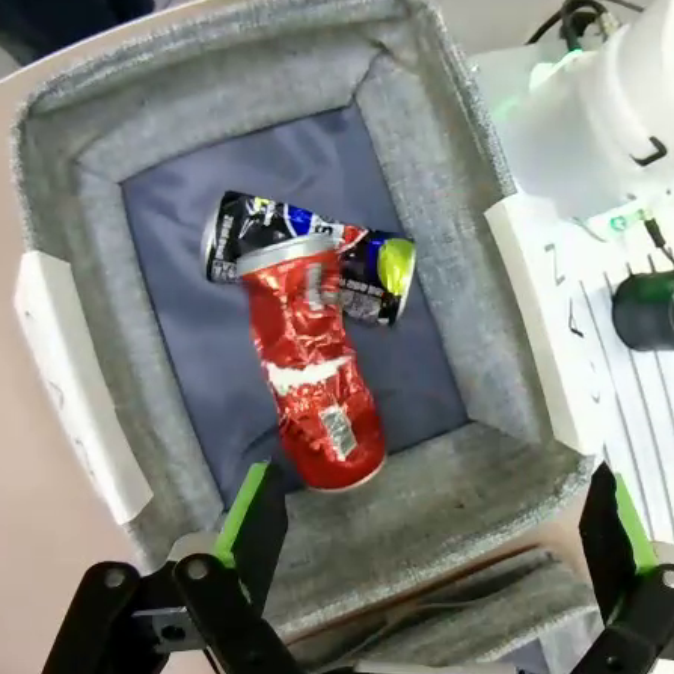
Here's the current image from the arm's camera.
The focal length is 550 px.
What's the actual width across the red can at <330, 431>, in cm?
Approx. 4.5 cm
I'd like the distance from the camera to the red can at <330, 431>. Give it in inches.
Approx. 10.7 in
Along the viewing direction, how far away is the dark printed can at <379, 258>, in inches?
Approx. 11.2 in
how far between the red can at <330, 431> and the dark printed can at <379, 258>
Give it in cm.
Approx. 9.3 cm
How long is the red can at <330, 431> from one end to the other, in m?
Approx. 0.129 m
